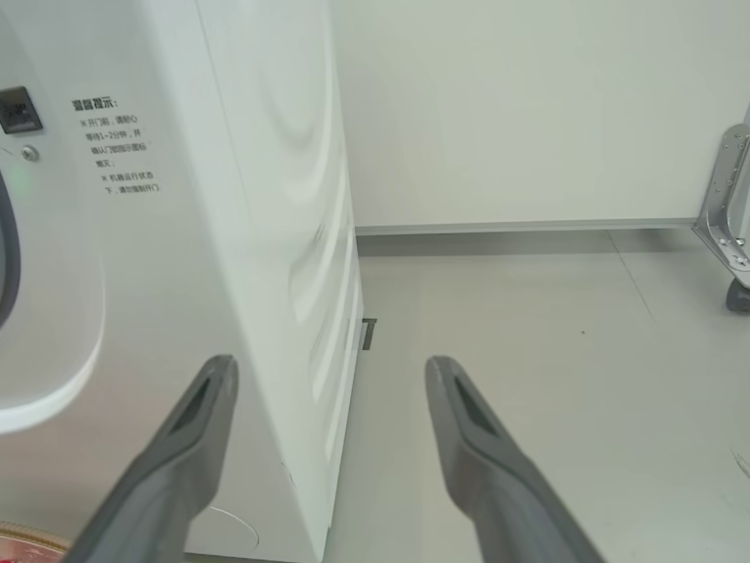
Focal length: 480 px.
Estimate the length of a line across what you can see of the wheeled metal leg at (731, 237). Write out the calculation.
True size ≈ 24.4 cm
Edge pixels: (718, 151), (742, 311)
Apparent size = √((742 - 718)² + (311 - 151)²) = 162 px
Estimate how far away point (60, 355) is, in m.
0.338
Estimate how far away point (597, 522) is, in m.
0.482
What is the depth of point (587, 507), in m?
0.495
